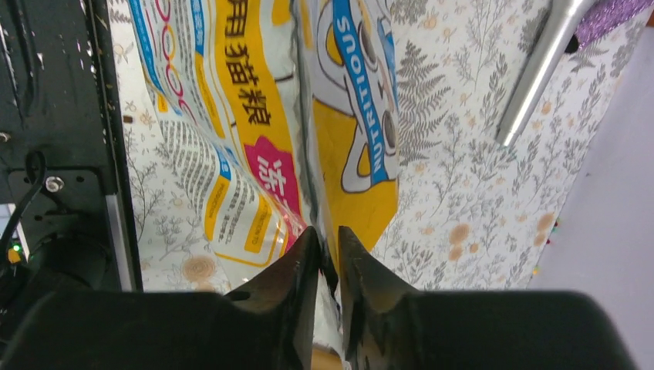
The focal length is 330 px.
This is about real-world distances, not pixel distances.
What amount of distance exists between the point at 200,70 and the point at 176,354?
144mm

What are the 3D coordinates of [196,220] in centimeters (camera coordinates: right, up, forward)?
(-15.6, -3.6, 38.7)

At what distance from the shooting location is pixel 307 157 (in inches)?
5.32

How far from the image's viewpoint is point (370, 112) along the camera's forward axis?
170 millimetres

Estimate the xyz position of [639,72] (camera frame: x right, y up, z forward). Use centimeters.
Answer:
(49.3, 18.6, 52.6)

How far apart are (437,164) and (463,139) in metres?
0.050

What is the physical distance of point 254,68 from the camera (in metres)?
0.126

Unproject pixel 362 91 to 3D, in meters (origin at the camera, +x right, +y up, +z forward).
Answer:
(0.016, 0.048, 0.164)

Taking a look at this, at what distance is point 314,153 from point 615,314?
0.706 meters

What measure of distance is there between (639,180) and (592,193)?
2.80 inches

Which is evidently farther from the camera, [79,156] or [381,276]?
[79,156]

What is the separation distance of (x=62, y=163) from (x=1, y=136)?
0.046 metres

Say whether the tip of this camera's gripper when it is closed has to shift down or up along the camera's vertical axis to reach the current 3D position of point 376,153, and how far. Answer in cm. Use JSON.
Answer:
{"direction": "up", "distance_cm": 3.7}

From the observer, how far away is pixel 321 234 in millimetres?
139

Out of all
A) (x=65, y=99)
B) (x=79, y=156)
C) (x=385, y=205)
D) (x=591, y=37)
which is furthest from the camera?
(x=591, y=37)

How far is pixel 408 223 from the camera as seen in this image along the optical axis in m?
0.504

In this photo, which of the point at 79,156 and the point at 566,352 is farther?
the point at 79,156

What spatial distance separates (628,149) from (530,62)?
0.271 metres

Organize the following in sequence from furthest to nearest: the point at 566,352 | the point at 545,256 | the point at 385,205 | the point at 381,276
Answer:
the point at 545,256 → the point at 385,205 → the point at 381,276 → the point at 566,352

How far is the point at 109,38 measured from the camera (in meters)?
0.288

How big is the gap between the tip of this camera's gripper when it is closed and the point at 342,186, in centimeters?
2.2

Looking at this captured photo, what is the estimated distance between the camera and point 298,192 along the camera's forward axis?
145 millimetres

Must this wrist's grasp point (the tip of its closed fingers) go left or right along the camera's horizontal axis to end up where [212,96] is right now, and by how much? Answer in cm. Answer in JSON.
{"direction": "left", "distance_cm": 5.3}

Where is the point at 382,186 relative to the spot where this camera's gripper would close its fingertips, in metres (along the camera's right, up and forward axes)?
(0.031, 0.020, 0.042)

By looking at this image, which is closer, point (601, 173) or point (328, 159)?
point (328, 159)

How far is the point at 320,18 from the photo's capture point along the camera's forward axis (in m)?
0.139

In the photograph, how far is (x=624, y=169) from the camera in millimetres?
553
